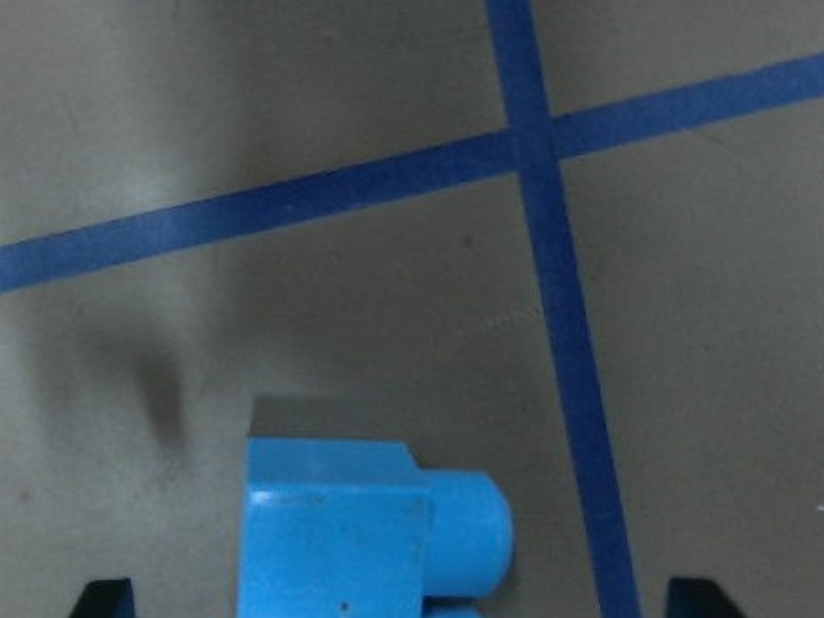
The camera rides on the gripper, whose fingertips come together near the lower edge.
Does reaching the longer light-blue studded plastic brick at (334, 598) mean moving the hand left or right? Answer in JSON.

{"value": "left"}

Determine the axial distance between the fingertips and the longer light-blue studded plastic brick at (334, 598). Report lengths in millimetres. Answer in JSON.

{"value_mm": 6}

